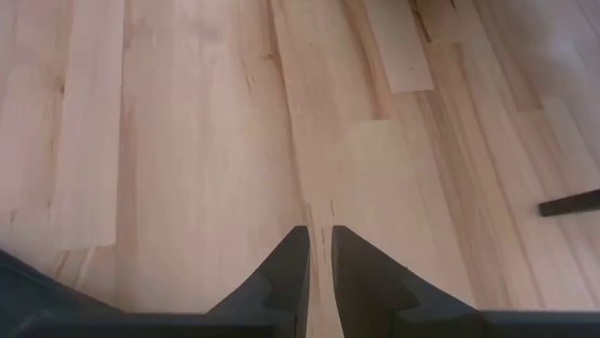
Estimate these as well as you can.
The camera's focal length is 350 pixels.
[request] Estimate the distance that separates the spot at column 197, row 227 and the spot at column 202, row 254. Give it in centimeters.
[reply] about 2.0 cm
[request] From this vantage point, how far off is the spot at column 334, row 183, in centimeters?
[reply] about 27.3 cm
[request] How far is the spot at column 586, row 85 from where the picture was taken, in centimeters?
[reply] about 33.0 cm
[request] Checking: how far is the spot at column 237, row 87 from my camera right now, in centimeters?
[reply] about 30.1 cm
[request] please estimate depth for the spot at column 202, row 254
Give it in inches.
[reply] about 9.6 in
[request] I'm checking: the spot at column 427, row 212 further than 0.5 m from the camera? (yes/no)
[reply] no
